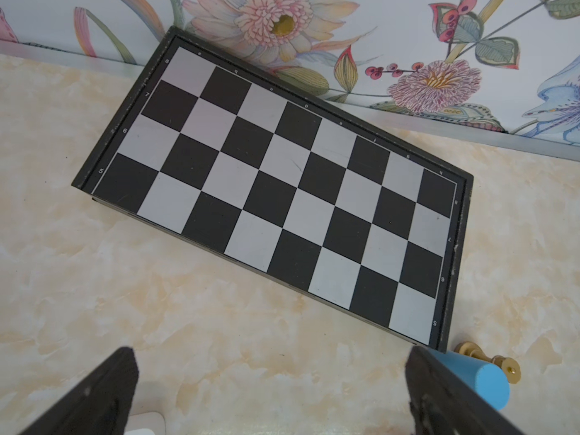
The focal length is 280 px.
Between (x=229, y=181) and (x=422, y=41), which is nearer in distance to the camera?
(x=229, y=181)

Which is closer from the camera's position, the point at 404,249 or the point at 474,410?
the point at 474,410

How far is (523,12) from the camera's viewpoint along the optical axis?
224mm

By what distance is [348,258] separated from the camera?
236 millimetres

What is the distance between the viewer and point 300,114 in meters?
0.253

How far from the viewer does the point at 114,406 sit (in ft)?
0.272

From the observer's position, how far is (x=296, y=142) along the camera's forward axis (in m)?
0.246

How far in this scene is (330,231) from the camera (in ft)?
0.778

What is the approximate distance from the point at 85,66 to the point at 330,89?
10.07 inches

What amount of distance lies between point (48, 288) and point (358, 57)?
33.1 cm

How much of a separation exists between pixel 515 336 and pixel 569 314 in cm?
7.5

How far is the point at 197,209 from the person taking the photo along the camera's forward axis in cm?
21.4

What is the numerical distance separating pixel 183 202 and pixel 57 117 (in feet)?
0.492

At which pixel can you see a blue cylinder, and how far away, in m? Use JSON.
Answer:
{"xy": [489, 382], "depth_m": 0.221}

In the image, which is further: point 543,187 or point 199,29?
point 543,187

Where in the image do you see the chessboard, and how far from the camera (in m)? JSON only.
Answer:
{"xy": [287, 188], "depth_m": 0.236}

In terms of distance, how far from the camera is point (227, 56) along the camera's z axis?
0.810 ft

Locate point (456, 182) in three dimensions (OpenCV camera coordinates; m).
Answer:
(0.159, -0.032, 0.278)

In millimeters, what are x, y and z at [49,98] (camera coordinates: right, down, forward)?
(-222, -102, 239)
